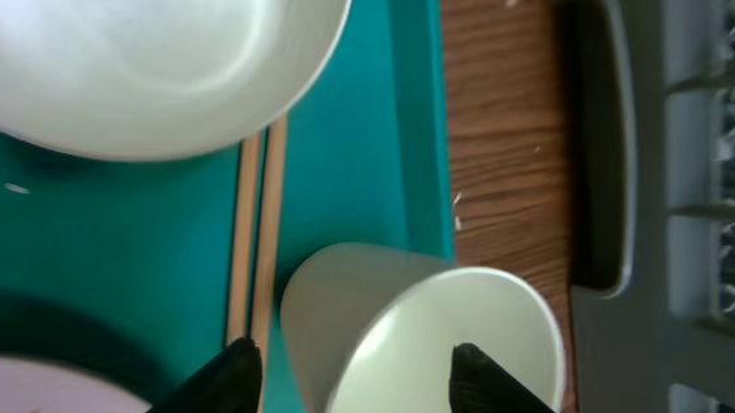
1. Looking at this photo, what's the depth of the chopsticks seen at (x=268, y=222) in inches? Number only.
6.4
2. which one is more distant the surface at (x=356, y=65) or the surface at (x=517, y=127)
surface at (x=517, y=127)
3. i need the depth for the surface at (x=468, y=166)
Use inches. Number only.
8.2
4. Is the surface at (x=240, y=370) further away from the camera than the surface at (x=70, y=357)?
no
5. the surface at (x=246, y=374) further from lens than the surface at (x=194, y=286)
no
